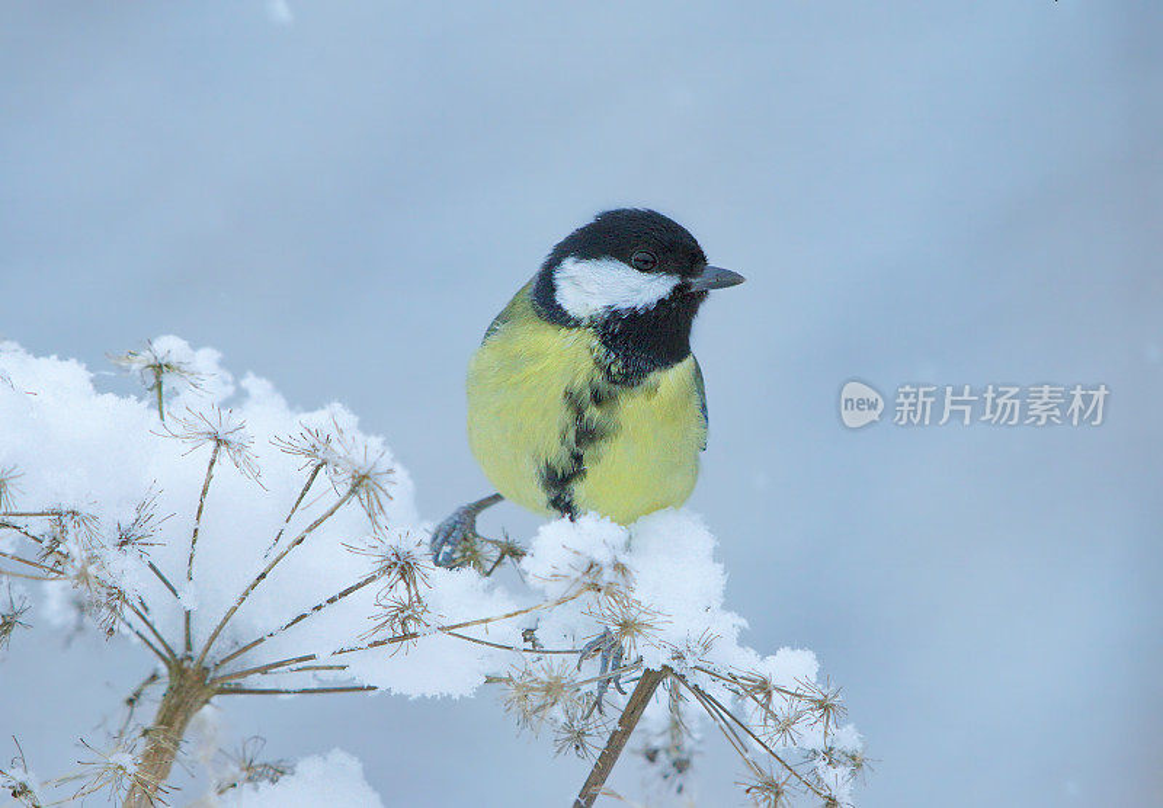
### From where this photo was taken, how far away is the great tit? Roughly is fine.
about 328mm

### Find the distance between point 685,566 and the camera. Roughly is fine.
about 290mm

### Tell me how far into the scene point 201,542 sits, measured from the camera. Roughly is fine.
about 285mm

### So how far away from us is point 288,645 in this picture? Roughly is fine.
about 280mm

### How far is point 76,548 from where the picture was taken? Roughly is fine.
about 257mm

